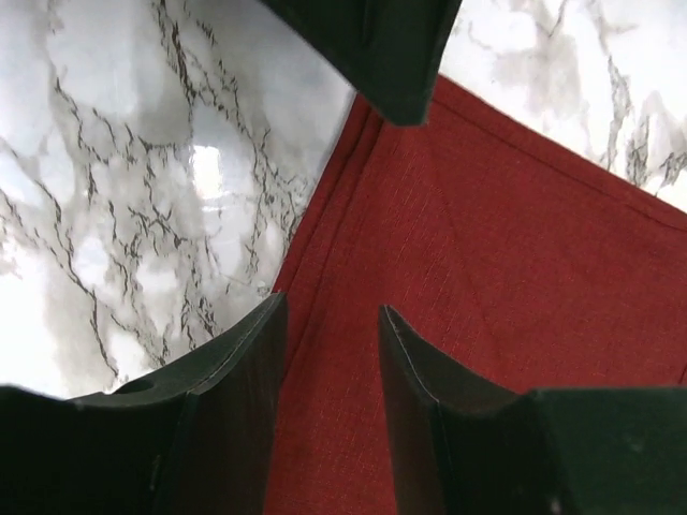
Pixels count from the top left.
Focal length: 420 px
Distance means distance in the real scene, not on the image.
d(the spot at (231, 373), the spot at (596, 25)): 263 millimetres
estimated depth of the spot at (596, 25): 227 millimetres
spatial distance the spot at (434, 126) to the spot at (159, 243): 137 millimetres
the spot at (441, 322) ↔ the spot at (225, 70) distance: 154 millimetres
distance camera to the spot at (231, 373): 85 millimetres
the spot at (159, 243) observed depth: 180 millimetres
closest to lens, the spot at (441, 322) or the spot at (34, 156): The spot at (34, 156)
